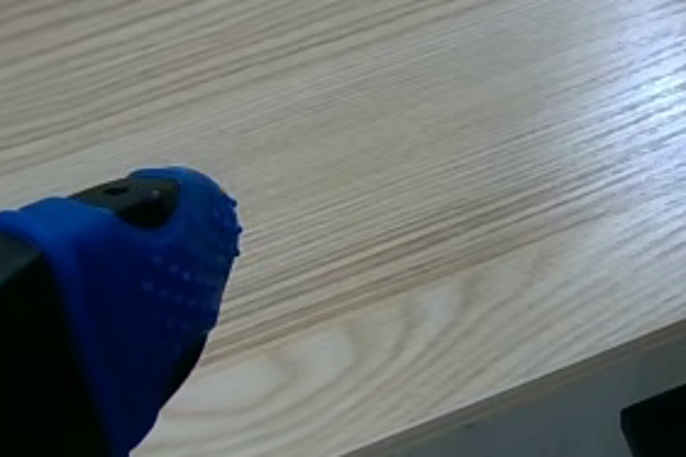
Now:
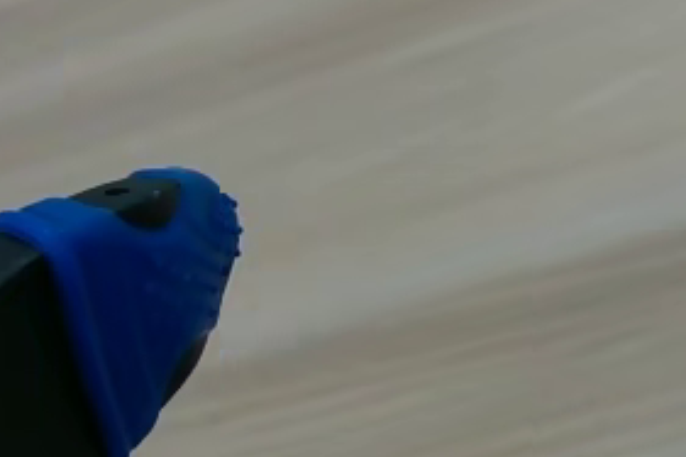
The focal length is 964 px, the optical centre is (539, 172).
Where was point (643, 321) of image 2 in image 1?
out of view
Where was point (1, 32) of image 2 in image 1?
out of view
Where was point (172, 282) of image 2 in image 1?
on the gripper
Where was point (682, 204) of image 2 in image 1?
out of view
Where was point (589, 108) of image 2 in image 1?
out of view
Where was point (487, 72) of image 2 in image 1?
out of view
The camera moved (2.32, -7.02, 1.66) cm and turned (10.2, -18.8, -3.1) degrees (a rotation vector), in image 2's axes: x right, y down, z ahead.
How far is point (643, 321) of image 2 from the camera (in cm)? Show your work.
In image 1: out of view, so can't triangulate
Estimated depth ≈ 31.8 cm
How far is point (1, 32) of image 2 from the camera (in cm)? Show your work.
In image 1: out of view, so can't triangulate
Estimated depth ≈ 57.4 cm
